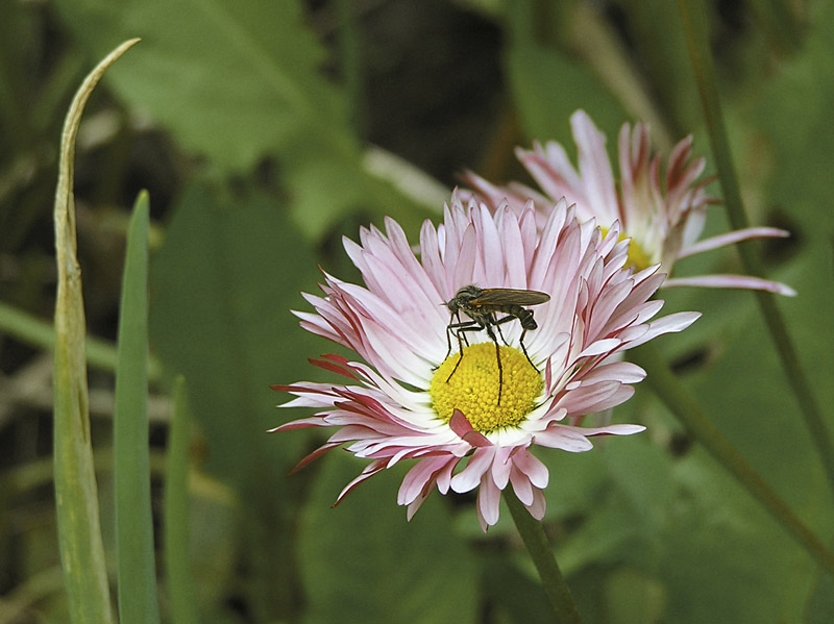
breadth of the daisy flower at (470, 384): 3.6 cm
